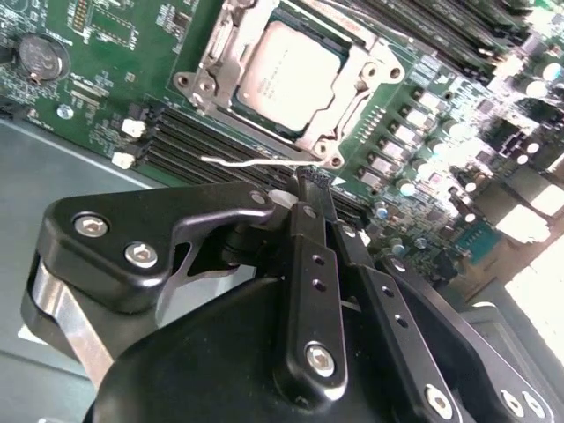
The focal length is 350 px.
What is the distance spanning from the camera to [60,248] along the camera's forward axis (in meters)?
0.066

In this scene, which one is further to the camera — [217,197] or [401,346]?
[217,197]

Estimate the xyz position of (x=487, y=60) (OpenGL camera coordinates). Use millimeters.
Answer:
(99, 71, -165)

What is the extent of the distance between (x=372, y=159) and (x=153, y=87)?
12.5 cm

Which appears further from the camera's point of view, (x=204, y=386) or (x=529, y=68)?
(x=529, y=68)

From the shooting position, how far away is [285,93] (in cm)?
17.6

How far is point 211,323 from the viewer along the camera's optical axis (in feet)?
0.225

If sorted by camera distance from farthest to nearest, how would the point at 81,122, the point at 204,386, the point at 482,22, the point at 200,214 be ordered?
1. the point at 81,122
2. the point at 482,22
3. the point at 200,214
4. the point at 204,386

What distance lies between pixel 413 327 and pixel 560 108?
0.548ft

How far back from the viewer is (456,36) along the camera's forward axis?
0.544 feet

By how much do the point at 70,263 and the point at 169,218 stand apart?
24 mm

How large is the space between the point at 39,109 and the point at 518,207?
268mm

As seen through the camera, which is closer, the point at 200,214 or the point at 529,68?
the point at 200,214

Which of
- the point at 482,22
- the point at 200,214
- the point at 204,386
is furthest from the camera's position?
the point at 482,22

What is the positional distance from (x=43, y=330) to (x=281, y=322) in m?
0.055

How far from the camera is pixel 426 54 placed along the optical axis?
173 mm

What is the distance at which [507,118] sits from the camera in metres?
0.189

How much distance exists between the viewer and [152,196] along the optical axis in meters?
0.090

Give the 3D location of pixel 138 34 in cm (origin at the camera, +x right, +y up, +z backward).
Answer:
(-7.1, 8.7, -17.1)

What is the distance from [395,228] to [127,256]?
0.621 feet

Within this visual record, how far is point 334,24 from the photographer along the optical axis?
0.165 meters

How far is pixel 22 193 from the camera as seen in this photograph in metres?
0.159

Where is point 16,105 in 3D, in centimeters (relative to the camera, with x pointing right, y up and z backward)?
(-14.5, 5.7, -18.9)
